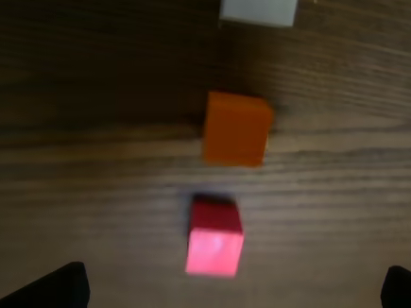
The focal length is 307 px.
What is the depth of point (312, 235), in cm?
18.1
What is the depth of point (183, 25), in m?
0.130
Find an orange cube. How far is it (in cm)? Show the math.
Position in the image: (237, 128)
Edge pixels: (204, 126), (268, 134)
Span in pixels = sqrt((268 - 204)^2 + (134 - 126)^2) = 64 px
Physical span: about 2.6 cm
Distance = focal length * physical span / span in pixels = 307 * 2.6 / 64 = 12.5 cm
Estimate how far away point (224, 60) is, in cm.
13.8
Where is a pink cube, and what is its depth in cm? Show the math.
Position in the image: (214, 247)
Edge pixels: (212, 275), (218, 195)
Span in pixels = sqrt((218 - 212)^2 + (275 - 195)^2) = 80 px
Physical span: about 4.1 cm
Distance = focal length * physical span / span in pixels = 307 * 4.1 / 80 = 15.7 cm
